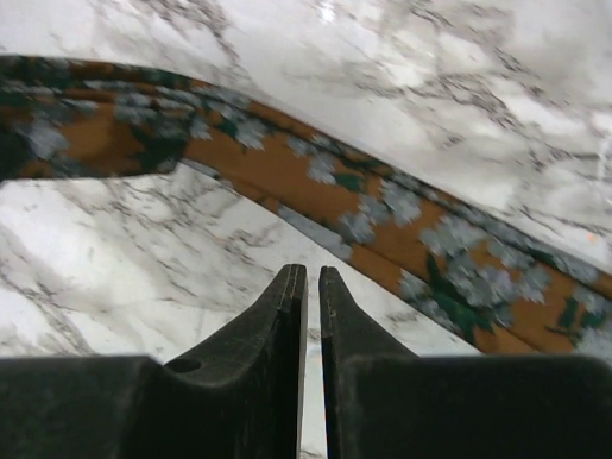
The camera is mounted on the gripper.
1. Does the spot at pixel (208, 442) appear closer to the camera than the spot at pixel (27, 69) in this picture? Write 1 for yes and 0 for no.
1
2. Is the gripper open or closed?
The gripper is nearly closed, with a narrow gap between its fingers.
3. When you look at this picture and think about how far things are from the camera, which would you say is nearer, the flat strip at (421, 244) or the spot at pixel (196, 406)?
The spot at pixel (196, 406).
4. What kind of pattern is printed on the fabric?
Floral
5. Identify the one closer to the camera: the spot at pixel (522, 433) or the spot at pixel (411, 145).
The spot at pixel (522, 433), I think.
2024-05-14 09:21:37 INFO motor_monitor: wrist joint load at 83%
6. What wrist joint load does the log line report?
83%
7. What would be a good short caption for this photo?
Gripper above a patterned fabric strip
